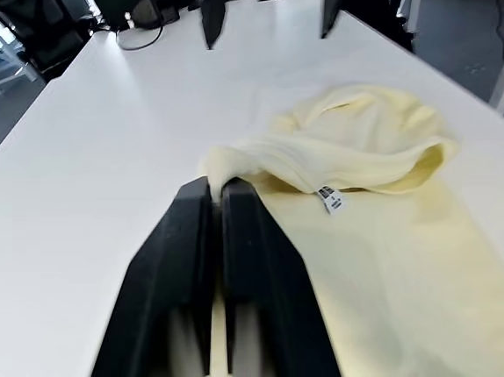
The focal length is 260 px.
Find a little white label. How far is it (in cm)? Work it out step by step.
Location: (331, 196)
Edge pixels: (323, 186), (339, 209)
Size in the image = √((339 - 323)² + (209 - 186)²) = 28 px
Physical size ≈ 2.0 cm
Depth = focal length × physical size / size in the image = 260 × 2.0 / 28 = 18.6 cm
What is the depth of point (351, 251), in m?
0.174
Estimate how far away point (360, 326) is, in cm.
14.5
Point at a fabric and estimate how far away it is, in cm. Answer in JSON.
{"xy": [417, 295], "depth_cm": 14.9}
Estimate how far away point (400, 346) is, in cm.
13.5
